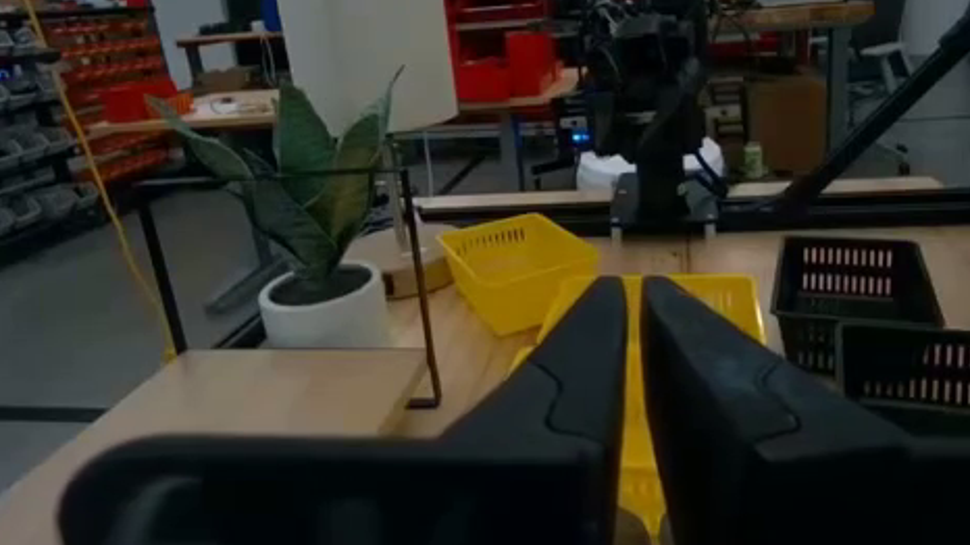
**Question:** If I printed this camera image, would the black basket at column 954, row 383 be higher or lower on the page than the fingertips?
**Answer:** The black basket at column 954, row 383 is lower in the camera image.

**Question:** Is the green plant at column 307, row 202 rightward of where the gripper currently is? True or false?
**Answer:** false

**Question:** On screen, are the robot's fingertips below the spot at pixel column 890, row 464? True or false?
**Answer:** False.

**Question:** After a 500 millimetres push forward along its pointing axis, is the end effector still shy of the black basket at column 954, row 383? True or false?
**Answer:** false

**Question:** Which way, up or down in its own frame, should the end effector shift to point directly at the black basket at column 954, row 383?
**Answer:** In the gripper frame, pointing straight at the black basket at column 954, row 383 requires the gripper to move down.

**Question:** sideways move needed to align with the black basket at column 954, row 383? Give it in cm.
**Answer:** With respect to the gripper tips, the lateral displacement of the black basket at column 954, row 383 is 23.8 centimetres to the right.

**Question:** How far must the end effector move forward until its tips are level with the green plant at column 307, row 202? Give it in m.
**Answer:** Only counting the approach direction, the green plant at column 307, row 202 is forward of the fingertip plane by 0.373 metres.

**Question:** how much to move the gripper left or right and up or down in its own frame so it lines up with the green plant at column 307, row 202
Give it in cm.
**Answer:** The in-plane displacement from the gripper axis to the green plant at column 307, row 202 amounts to 21.7 centimetres to the left and 12.2 centimetres down.

